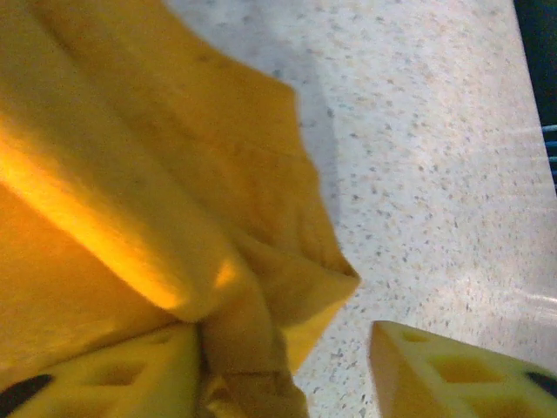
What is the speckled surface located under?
The yellow-orange fabric

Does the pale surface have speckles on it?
Yes, the pale surface is covered in small speckles.

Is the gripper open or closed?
The gripper is open, with a gap between its two fingers.

Is pixel 45,344 located more distant from the camera compared to pixel 298,231? Return a boolean.
false

Depth check: is pixel 470,182 in front of the shirt at 157,200 from the camera's point of view? Return a boolean.
false

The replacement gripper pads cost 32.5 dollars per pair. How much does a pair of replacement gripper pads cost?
32.5 dollars

